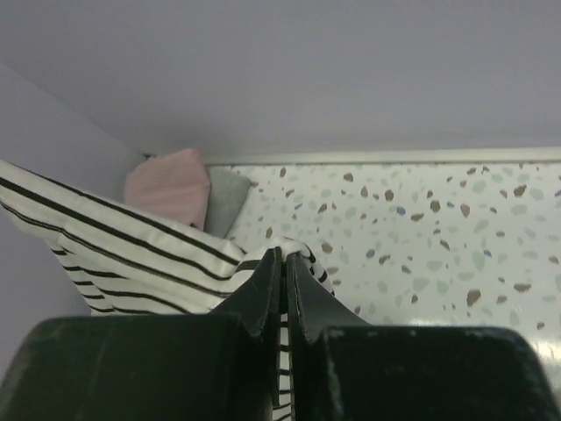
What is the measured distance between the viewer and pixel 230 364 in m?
0.034

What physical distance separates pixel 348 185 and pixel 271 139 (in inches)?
6.67

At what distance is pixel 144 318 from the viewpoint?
0.111 ft

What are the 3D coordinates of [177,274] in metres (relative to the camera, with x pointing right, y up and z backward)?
(-0.067, -0.036, -0.210)

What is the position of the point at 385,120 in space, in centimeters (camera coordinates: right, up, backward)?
(14.6, 14.2, -51.3)

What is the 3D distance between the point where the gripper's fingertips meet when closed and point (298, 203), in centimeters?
46.9

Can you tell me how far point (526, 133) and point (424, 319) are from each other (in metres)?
0.292

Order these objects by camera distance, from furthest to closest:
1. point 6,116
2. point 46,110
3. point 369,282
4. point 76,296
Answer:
point 76,296 > point 46,110 > point 6,116 > point 369,282

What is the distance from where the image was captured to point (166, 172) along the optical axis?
2.194 ft

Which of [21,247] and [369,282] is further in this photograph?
[21,247]

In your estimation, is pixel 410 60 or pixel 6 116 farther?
pixel 6 116

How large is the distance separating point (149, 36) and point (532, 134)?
534 mm

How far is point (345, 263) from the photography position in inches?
21.33

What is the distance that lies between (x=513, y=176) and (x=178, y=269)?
0.489 meters

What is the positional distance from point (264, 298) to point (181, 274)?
134mm

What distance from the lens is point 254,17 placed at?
385mm

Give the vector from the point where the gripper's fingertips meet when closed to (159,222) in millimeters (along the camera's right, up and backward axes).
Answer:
(-74, 14, -55)

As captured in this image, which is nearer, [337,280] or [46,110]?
[337,280]

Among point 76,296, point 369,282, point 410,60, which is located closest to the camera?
point 410,60

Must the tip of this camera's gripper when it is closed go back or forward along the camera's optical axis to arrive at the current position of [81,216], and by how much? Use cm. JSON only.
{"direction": "forward", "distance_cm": 5.5}

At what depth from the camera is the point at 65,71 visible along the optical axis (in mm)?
574

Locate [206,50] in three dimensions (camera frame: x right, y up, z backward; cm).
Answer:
(-10.7, 21.8, -45.2)

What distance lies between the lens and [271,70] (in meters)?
0.463

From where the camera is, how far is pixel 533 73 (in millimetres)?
376

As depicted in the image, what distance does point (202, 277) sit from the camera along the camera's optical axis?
0.680 feet

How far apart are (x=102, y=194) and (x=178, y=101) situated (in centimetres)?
33.5

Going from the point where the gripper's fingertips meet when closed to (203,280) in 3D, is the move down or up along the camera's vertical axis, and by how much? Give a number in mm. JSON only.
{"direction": "down", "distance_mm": 21}
